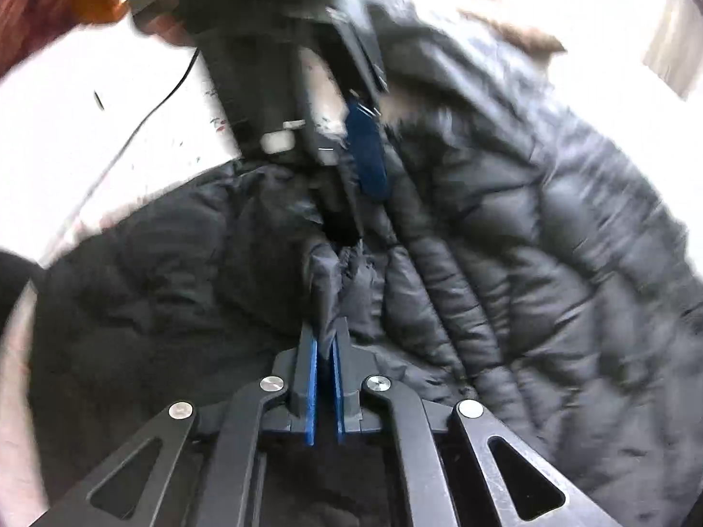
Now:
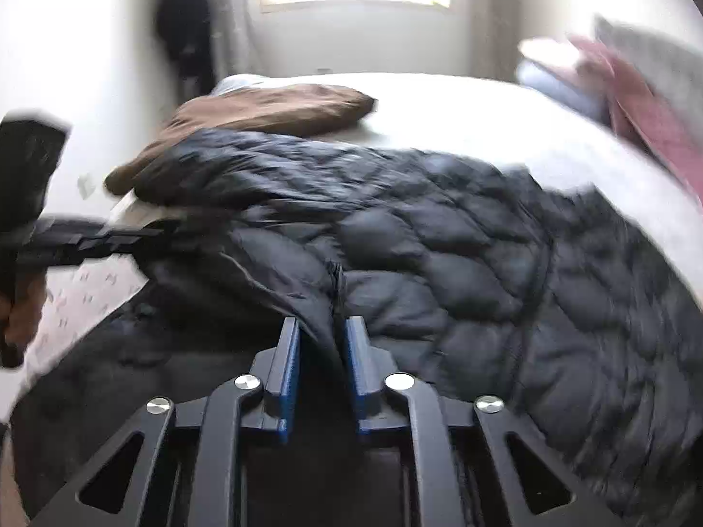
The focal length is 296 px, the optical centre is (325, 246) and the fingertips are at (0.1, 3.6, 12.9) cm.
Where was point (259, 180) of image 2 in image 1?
[462, 81]
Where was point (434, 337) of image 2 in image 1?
[577, 388]
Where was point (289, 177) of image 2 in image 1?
[495, 90]
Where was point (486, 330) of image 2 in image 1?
[611, 393]
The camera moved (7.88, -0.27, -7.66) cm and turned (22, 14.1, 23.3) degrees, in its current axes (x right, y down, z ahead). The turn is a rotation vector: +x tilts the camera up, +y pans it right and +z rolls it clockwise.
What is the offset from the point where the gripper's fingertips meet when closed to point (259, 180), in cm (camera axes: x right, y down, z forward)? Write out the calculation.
In image 1: (462, 81)
Lens distortion: too large to triangulate
Depth by eye ≈ 30.6 cm
Right of the camera ≈ -7.1 cm
Down from the camera ≈ -7.0 cm
From the fingertips = (right, down, depth) − fingertips = (-7.1, -7.0, 30.6) − (0.1, 3.6, 12.9) = (-7.2, -10.6, 17.7) cm
Between the fingers? no
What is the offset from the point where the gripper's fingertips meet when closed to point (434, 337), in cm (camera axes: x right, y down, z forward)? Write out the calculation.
In image 1: (577, 388)
Lens distortion: too large to triangulate
Depth by eye ≈ 19.6 cm
Right of the camera ≈ 7.9 cm
Down from the camera ≈ 6.6 cm
From the fingertips = (right, down, depth) − fingertips = (7.9, 6.6, 19.6) − (0.1, 3.6, 12.9) = (7.8, 3.0, 6.7) cm
Between the fingers? no
